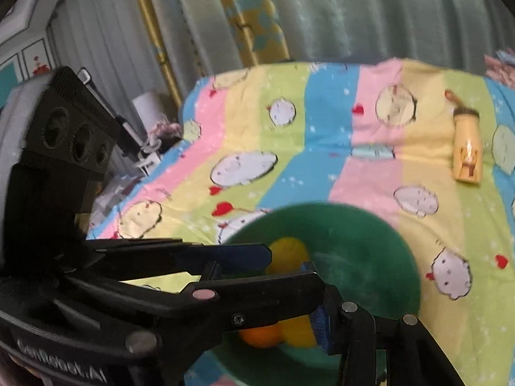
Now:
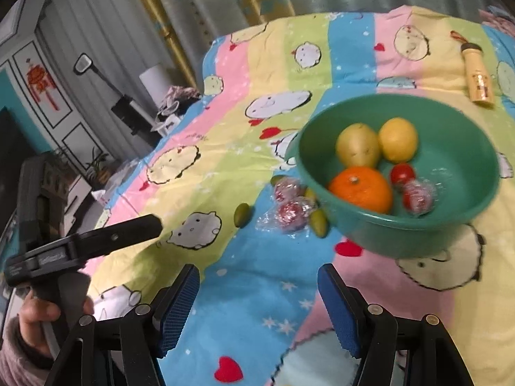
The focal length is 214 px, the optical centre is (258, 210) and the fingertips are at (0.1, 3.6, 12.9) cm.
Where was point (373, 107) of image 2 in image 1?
[315, 215]
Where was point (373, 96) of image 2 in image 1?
[319, 203]
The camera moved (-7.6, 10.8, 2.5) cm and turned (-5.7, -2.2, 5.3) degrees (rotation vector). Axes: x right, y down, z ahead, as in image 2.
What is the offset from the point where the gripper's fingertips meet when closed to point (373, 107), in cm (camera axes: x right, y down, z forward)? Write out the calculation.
In image 1: (315, 215)
Lens distortion: too large to triangulate
Estimated depth ~ 21.9 cm
Right of the camera ~ 14.5 cm
Down from the camera ~ -13.0 cm
Offset = (right, down, depth) - fingertips = (14.5, -13.0, 21.9) - (0.1, 3.6, 12.9) = (14.4, -16.6, 9.0) cm
Between the fingers? no
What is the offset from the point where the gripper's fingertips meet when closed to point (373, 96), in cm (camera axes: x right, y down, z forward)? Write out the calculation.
In image 1: (319, 203)
Lens distortion: too large to triangulate
Estimated depth ~ 21.1 cm
Right of the camera ~ 14.3 cm
Down from the camera ~ -14.3 cm
Offset = (right, down, depth) - fingertips = (14.3, -14.3, 21.1) - (0.1, 3.6, 12.9) = (14.2, -17.9, 8.2) cm
Between the fingers? no
